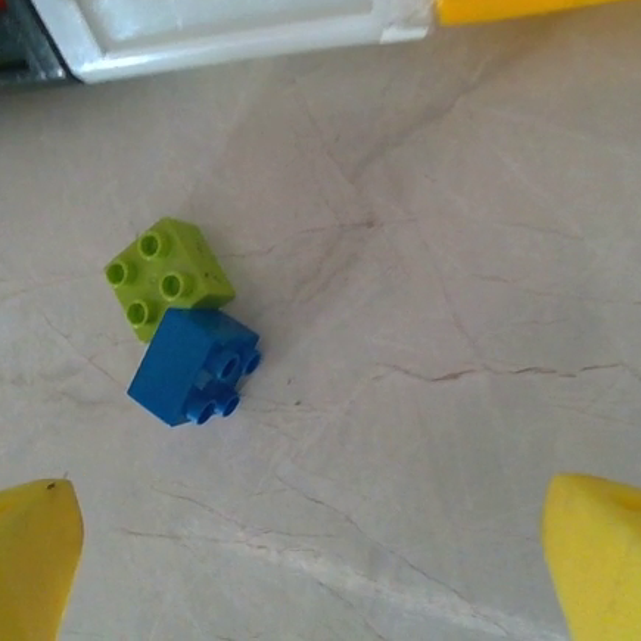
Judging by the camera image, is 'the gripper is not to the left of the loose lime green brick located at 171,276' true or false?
true
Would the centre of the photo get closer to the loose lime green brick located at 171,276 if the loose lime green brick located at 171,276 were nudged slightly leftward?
no
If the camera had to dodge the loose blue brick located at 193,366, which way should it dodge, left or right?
right
